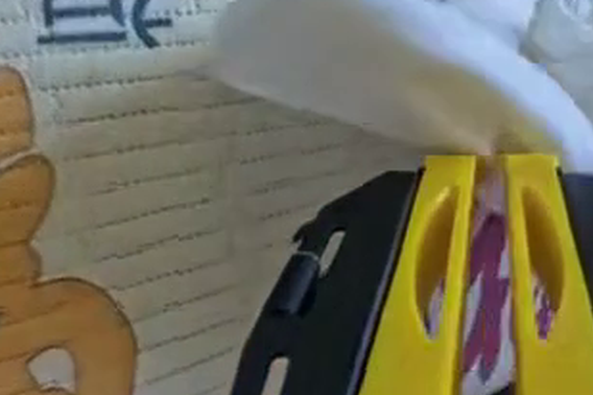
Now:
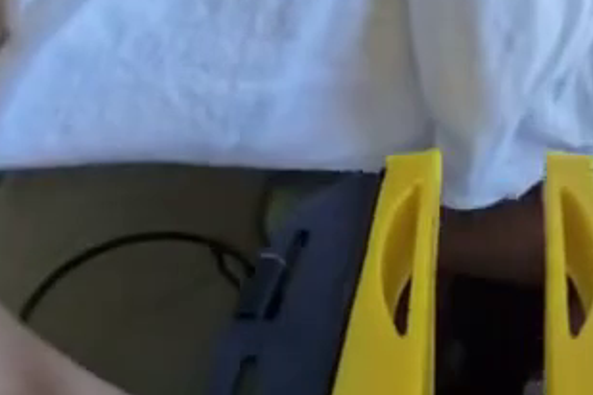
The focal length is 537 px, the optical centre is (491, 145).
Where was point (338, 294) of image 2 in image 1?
moved
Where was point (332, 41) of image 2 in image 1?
out of view
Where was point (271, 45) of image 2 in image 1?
out of view
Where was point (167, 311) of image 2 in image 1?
out of view
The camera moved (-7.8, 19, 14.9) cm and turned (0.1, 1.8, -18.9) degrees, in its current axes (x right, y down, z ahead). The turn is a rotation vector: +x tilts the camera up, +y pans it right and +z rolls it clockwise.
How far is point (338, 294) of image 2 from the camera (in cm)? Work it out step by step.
Match in image 1: it moved, so can't triangulate
Estimated depth: about 8.3 cm
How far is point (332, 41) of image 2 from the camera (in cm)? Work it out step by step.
Match in image 1: out of view, so can't triangulate
Estimated depth: about 15.0 cm
